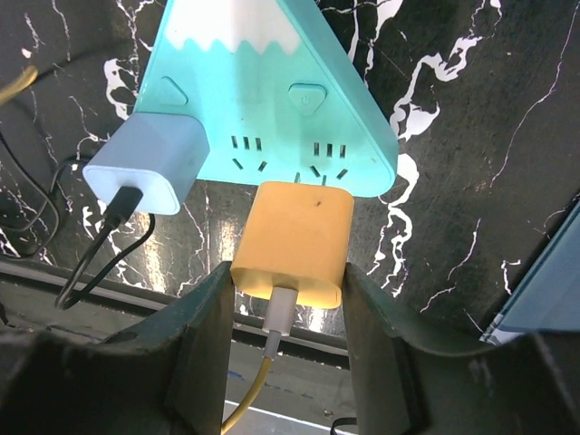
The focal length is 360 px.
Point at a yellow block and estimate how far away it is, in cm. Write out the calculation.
Pixel: (294, 237)
Opposite edges: (242, 236), (346, 250)
Apparent span = √((346 − 242)² + (250 − 236)²) = 105 px
Physical span ≈ 3.9 cm
Distance = focal length × physical span ÷ apparent span = 360 × 3.9 ÷ 105 = 13.4 cm
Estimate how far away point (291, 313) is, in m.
0.130
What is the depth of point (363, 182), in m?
0.182
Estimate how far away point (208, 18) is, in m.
0.137
